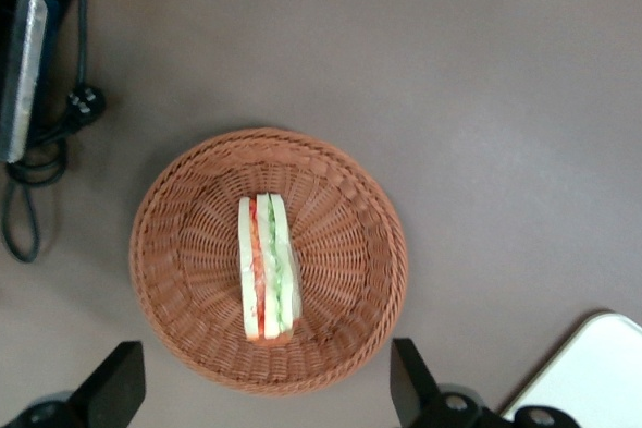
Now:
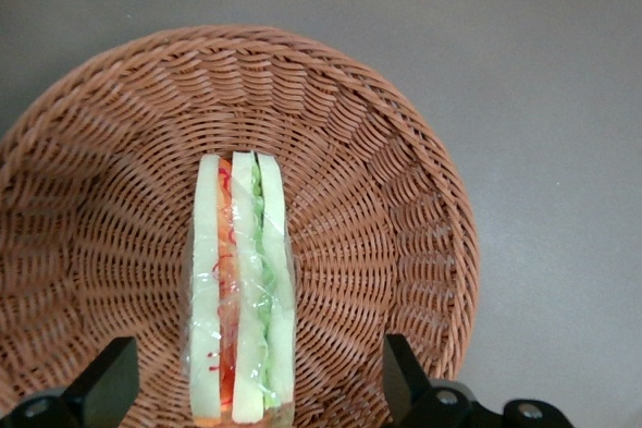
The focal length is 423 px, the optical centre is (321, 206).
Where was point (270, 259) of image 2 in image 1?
[279, 257]
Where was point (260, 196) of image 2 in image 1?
[273, 221]
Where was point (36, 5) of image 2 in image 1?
[138, 121]
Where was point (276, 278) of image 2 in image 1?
[283, 267]
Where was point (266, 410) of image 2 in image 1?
[280, 332]
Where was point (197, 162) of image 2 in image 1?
[238, 201]
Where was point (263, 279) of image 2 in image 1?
[276, 269]
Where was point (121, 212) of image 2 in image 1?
[202, 233]
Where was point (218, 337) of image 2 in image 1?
[255, 299]
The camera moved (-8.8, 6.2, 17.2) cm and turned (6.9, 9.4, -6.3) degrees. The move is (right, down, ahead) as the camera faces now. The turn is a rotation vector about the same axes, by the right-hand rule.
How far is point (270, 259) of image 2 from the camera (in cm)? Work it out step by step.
In image 1: (279, 257)
Lens distortion: small
With the camera's turn undone = (279, 257) rotated by (-6.9, -9.4, 6.3) degrees = (197, 303)
Disparity in x = 197 − 270 = -73 px
Pixels from centre = 197 − 321 = -124 px
Depth = (focal length × move right − pixels from centre × move ahead) ÷ disparity = (423 × (-8.8) − (-124) × 17.2) ÷ (-73) = (-3722.4 − (-2132.8)) ÷ (-73) = -1589.6 ÷ (-73) = 21.8 cm
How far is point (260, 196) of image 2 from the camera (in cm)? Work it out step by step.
In image 1: (273, 221)
Lens distortion: small
With the camera's turn undone = (273, 221) rotated by (-6.9, -9.4, 6.3) degrees = (195, 264)
Disparity in y = 264 − 196 = 68 px
Pixels from centre = 264 − 206 = 58 px
Depth = (focal length × move down − pixels from centre × move ahead) ÷ disparity = (423 × 6.2 − 58 × 17.2) ÷ 68 = (2622.6 − 997.6) ÷ 68 = 1625 ÷ 68 = 23.9 cm
